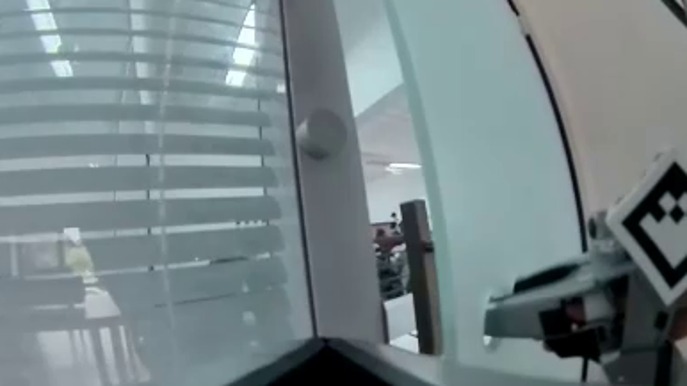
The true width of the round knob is 29 millimetres.
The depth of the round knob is 152 millimetres.
